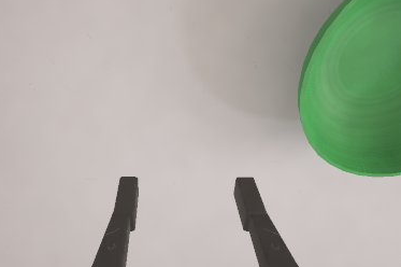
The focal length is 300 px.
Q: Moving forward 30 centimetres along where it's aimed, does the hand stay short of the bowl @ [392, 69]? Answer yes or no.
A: No
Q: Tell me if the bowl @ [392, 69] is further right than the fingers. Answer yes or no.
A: Yes
